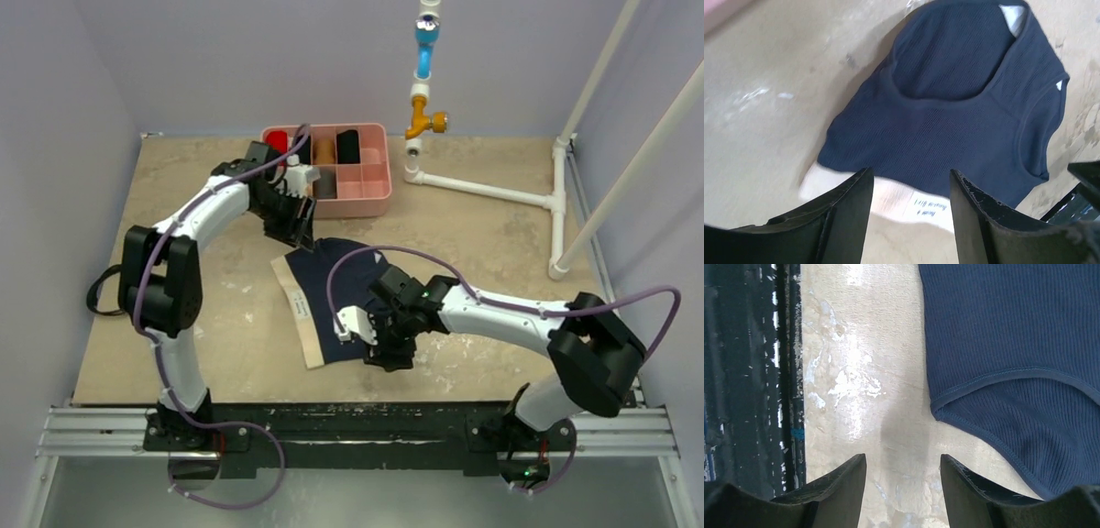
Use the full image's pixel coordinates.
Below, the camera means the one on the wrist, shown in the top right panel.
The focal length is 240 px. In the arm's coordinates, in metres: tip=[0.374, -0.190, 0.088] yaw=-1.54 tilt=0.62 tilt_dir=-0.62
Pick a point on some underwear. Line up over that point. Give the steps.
Underwear: at (950, 110)
Spot straight below the gripper: (881, 133)
Error right in the image ~ 0.069 m
Error up in the image ~ 0.015 m
Image right, in the arm's axes = (cos(yaw), sin(yaw)) = (cos(-1.54), sin(-1.54)) = (0.031, -1.000)
Image up, in the arm's axes = (-sin(yaw), cos(yaw)) = (1.000, 0.031)
Move = error right * image right + error up * image up = 0.069 * (0.031, -1.000) + 0.015 * (1.000, 0.031) = (0.017, -0.069) m
New position = tip + move = (0.374, -0.190) + (0.017, -0.069) = (0.391, -0.259) m
Distance to move = sqrt(0.017**2 + (-0.069)**2) = 0.071 m
Already lined up (within 0.02 m)? 0.071 >= 0.02, so no
